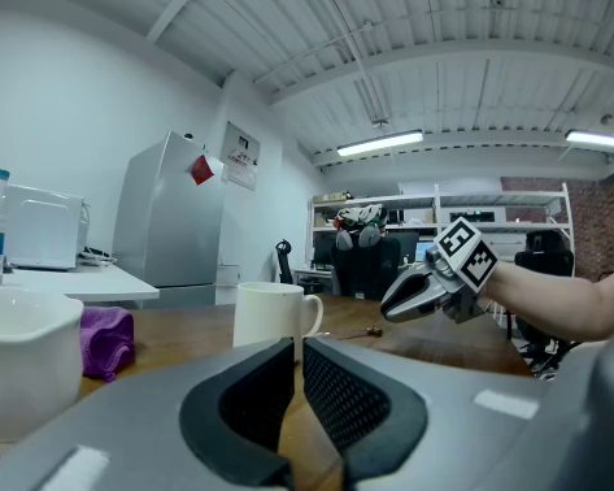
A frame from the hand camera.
[INFO] the spot at pixel (417, 337) depth value (cm): 32.7
[INFO] camera range to the spot at pixel (461, 109) (cm): 202.3
[INFO] measured depth of the spot at pixel (399, 118) (cm): 246.3
[INFO] the spot at pixel (326, 382) depth from viewpoint (cm): 6.3
[INFO] depth to the spot at pixel (410, 304) (cm): 25.0
[INFO] nearer the camera, the spot at pixel (210, 188) or the spot at pixel (478, 183): spot at pixel (210, 188)
